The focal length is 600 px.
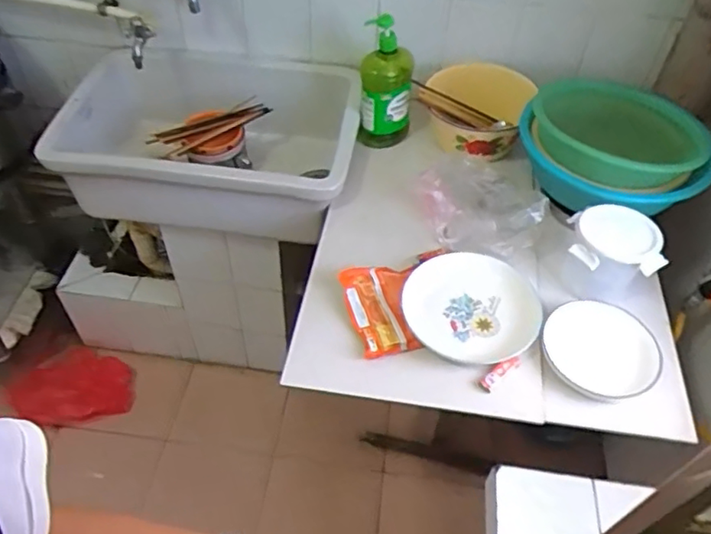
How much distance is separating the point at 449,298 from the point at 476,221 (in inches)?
5.83

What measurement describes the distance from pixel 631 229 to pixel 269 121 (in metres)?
0.786

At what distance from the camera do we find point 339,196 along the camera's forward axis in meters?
1.151

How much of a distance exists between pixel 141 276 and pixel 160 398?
33.9cm

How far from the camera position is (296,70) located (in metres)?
1.362

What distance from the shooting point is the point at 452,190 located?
1039 millimetres

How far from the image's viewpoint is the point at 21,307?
1.620 meters

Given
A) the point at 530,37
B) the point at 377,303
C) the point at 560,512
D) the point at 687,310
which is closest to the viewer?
the point at 560,512

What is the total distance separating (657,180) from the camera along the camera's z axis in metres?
1.004

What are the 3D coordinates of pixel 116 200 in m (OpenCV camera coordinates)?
(-0.482, -0.135, 1.204)

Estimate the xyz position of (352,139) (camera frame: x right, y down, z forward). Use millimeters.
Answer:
(-6, -265, 1244)

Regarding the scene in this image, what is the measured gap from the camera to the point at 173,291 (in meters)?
1.549

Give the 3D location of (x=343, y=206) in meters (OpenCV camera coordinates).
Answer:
(-0.023, -0.117, 1.152)

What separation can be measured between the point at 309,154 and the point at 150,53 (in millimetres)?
423

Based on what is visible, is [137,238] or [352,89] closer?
[352,89]

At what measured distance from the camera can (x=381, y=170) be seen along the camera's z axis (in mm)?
1212

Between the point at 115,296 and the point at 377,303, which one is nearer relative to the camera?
the point at 377,303

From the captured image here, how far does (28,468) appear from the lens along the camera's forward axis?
1.345 feet

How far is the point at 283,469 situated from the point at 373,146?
0.843 m

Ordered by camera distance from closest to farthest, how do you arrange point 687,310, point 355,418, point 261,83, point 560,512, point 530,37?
1. point 560,512
2. point 687,310
3. point 530,37
4. point 261,83
5. point 355,418

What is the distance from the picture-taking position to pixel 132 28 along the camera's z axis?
120.8 cm

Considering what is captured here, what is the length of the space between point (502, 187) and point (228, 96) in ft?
2.315

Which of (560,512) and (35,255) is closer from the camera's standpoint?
(560,512)
